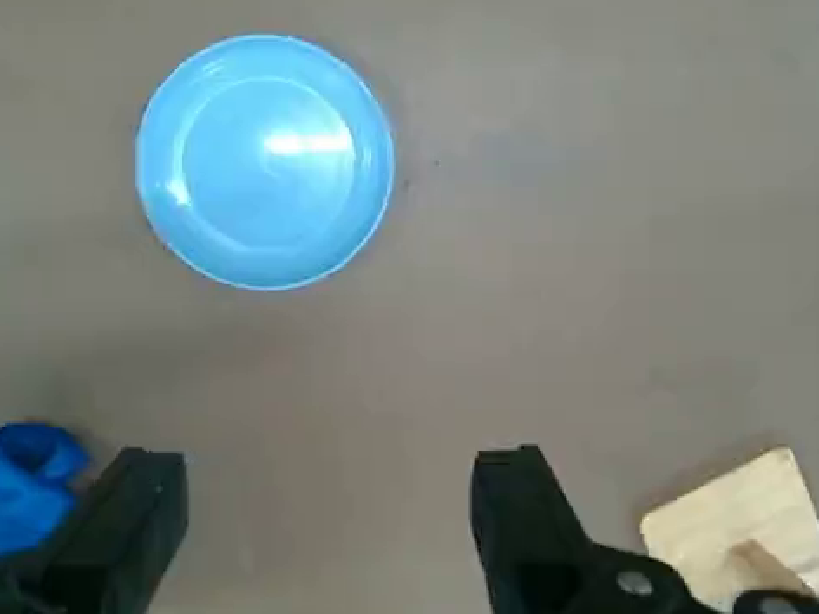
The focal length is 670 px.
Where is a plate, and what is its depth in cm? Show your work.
Location: (268, 162)
Endpoints: (136, 163), (394, 163)
Apparent span = 394 - 136 = 258 px
True span ~ 20.0 cm
Distance from the camera = focal length * true span / apparent span = 670 * 20.0 / 258 = 51.9 cm
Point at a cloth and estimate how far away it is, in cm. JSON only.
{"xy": [4, 498], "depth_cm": 50.8}
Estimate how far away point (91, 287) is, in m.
0.542
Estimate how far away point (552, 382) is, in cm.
59.6
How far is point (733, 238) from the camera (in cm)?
59.8
